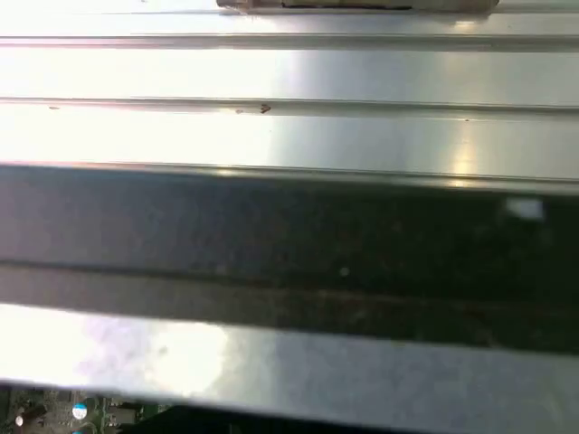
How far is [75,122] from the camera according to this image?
224 millimetres

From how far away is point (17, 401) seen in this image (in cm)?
18.7

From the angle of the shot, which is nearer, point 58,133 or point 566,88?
point 566,88

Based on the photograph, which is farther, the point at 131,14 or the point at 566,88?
the point at 131,14

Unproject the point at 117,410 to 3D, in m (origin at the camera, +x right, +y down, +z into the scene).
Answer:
(-0.086, 0.096, 0.180)

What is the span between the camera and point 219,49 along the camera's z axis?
8.62 inches

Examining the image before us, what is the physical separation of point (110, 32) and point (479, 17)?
0.731 ft

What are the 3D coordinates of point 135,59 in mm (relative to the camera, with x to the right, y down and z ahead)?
(-95, -101, 223)

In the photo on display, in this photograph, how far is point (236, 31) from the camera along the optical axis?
21.7 cm

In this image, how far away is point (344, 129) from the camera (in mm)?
213

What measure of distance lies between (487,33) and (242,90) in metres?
0.14

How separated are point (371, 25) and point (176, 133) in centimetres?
13.3

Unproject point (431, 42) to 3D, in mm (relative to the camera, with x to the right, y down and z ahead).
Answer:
(84, -104, 208)

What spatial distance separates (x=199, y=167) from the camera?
0.714 feet

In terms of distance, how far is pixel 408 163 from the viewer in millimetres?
207

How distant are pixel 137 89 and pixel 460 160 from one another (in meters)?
0.20

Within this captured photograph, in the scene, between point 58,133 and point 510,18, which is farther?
point 58,133

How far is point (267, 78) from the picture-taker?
0.22 meters

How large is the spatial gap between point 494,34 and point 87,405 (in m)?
0.30

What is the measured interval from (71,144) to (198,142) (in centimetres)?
8.1

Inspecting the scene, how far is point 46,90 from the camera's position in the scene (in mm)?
225
